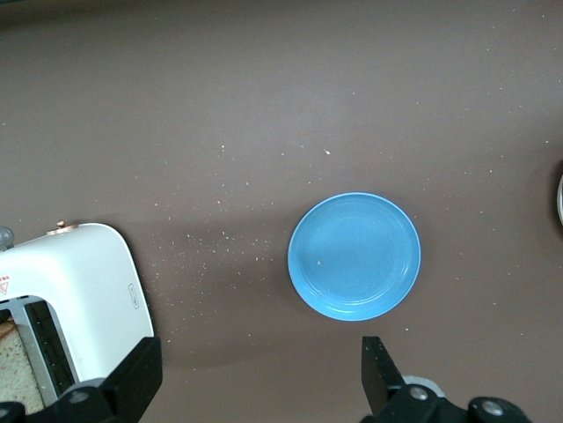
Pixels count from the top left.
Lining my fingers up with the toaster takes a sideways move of 22.5 centimeters to the left.
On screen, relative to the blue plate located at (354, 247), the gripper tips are lower.
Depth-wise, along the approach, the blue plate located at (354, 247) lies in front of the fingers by 35.8 centimeters.
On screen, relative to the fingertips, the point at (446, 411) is lower.
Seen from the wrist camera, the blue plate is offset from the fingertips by 11.8 centimeters to the right.
